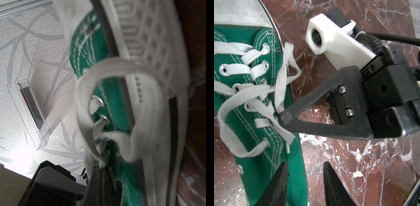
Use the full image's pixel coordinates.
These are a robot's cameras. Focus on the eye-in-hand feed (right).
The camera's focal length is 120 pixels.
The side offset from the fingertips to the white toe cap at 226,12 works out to 0.067m left.
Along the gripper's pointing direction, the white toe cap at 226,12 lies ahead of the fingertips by 0.062m.
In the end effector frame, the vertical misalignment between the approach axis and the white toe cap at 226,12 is 0.108m up.
